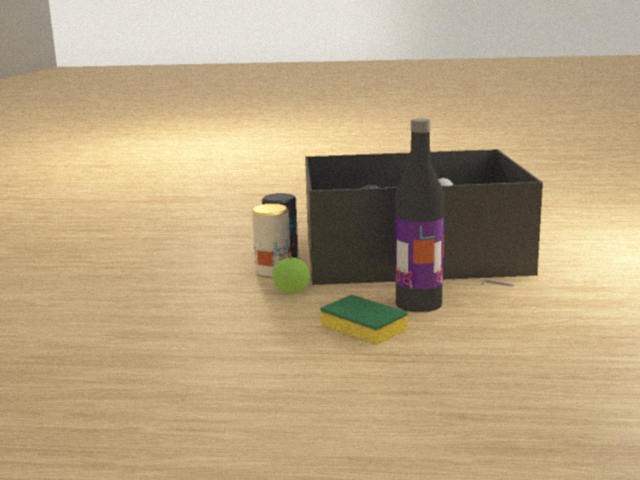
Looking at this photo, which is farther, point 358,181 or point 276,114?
point 276,114

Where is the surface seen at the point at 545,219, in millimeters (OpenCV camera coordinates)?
(495, -45, 1733)

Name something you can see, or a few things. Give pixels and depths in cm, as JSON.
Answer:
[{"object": "can", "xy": [270, 237], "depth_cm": 140.2}, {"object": "sponge", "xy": [364, 319], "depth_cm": 116.3}]

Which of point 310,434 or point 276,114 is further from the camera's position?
point 276,114

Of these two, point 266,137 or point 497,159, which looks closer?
point 497,159

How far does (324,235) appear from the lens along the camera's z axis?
1.360 meters

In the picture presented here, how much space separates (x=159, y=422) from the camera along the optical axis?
0.956m

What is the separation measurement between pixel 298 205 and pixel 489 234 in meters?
0.641

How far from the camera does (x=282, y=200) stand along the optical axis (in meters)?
1.473

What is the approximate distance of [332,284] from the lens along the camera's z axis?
54.64 inches

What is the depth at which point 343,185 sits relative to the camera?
1639 millimetres

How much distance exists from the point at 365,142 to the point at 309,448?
1.871 meters

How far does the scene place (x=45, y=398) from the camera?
40.22 inches

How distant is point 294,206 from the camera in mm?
1491

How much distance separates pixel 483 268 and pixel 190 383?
590 mm

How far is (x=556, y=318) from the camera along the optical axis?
47.98 inches

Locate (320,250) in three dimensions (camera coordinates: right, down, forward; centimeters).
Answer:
(0.1, 1.8, 136.8)

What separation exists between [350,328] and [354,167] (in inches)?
21.10
